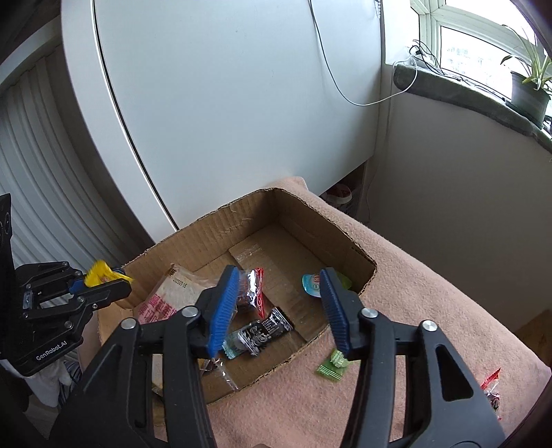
Prompt: closest to cam between the black wrapped snack at x=259, y=333 and the yellow snack packet at x=100, y=272?
Response: the yellow snack packet

Prompt: What's the camera's distance to the green candy at x=333, y=364?
Response: approx. 6.2 in

Prompt: Kindly provide the distance between the yellow snack packet at x=100, y=272 and the black wrapped snack at x=259, y=333.
Response: approx. 6.1 in

Prompt: whats closer to the camera the point at x=279, y=314 or the open cardboard box at x=221, y=214
Response: the point at x=279, y=314

Prompt: What's the depth to the blanket at x=414, y=276?
Response: approx. 8.1 in

Prompt: From the camera, how far is the small blue-lidded jelly cup at x=312, y=284?
Response: approx. 7.7 in

Prompt: Of the point at x=434, y=105 and the point at x=365, y=246, which lies nearer to the camera?
Response: the point at x=365, y=246

